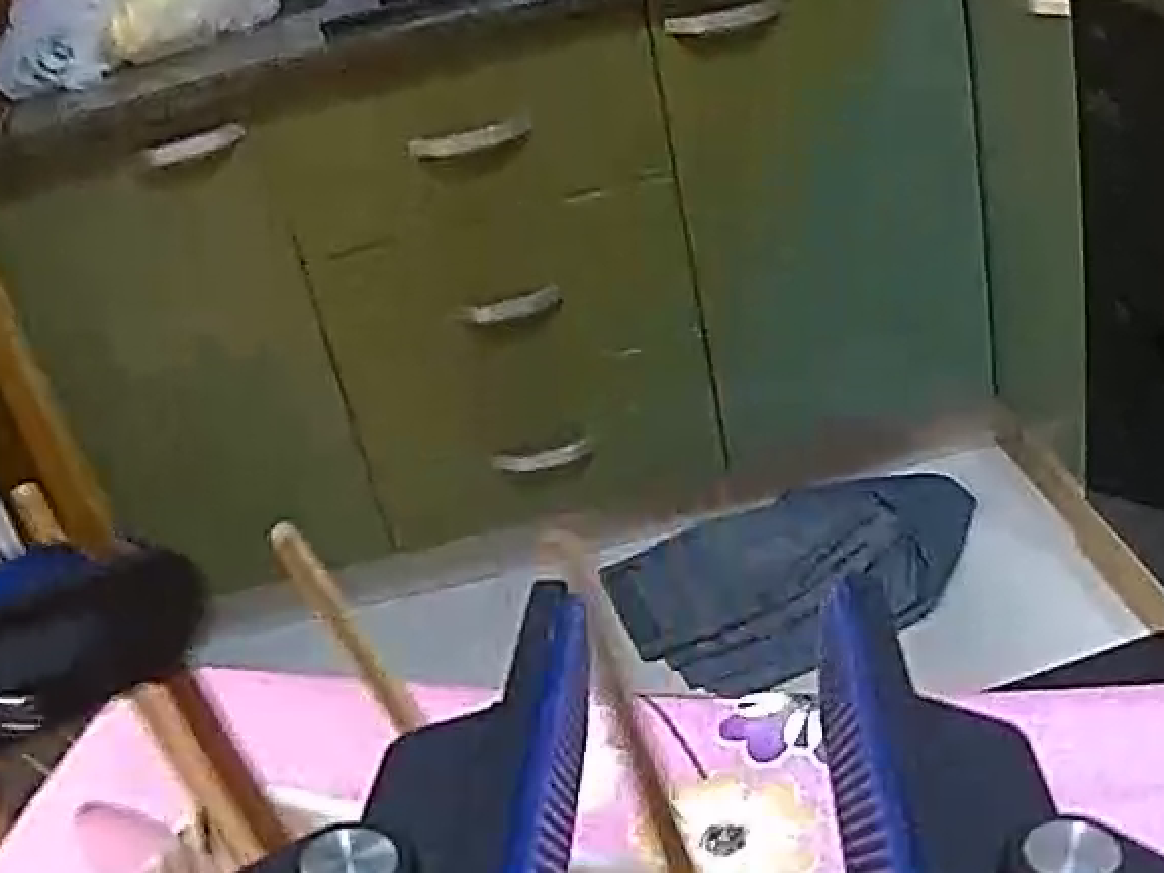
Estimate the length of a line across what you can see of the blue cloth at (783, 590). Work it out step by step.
True span: about 48.0 cm
Edges: (634, 640), (969, 528)
Span in pixels = sqrt((969 - 634)^2 + (640 - 528)^2) = 353 px
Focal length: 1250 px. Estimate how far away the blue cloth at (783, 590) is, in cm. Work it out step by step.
Depth = focal length * true span / span in pixels = 1250 * 48.0 / 353 = 170.0 cm
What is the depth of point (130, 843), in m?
0.416
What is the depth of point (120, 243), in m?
1.391
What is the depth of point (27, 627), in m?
0.132
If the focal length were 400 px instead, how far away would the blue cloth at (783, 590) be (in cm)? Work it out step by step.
Depth = focal length * true span / span in pixels = 400 * 48.0 / 353 = 54.4 cm
